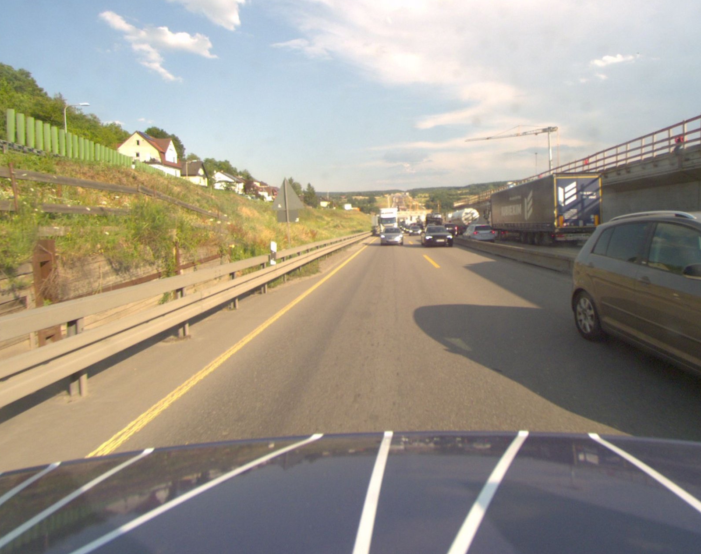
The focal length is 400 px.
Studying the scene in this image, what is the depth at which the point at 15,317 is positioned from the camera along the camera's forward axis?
18.6 ft

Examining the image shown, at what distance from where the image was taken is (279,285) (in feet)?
36.7

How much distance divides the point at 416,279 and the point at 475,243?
12350mm

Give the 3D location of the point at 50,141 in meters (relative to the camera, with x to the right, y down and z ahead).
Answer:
(-12.98, -6.03, 18.33)

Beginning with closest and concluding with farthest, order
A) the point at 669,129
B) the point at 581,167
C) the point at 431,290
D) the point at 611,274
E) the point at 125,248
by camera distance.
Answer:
the point at 611,274 → the point at 125,248 → the point at 431,290 → the point at 669,129 → the point at 581,167

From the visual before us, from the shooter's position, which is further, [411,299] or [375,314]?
[411,299]

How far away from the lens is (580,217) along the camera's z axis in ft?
64.1

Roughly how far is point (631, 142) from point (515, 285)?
67.2 feet

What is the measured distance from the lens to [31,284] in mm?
5887

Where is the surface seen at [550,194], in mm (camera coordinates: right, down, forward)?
(10971, -4492, 20411)

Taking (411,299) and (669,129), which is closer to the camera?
(411,299)

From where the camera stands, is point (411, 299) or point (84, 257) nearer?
point (84, 257)

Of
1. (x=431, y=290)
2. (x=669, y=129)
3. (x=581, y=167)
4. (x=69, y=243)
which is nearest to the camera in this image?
(x=69, y=243)

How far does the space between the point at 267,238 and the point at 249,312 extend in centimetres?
1110

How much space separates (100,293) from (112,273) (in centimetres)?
42

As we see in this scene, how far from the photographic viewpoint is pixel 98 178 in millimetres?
15848

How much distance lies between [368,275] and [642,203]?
70.9 feet

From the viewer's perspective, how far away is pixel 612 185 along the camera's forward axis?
25.4 meters

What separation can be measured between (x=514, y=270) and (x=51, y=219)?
39.1ft

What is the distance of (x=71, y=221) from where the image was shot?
7.10 metres

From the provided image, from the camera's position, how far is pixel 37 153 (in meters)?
17.1

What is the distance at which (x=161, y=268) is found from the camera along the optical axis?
8819 millimetres

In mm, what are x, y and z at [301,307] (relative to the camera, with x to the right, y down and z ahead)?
(-960, 606, 8649)
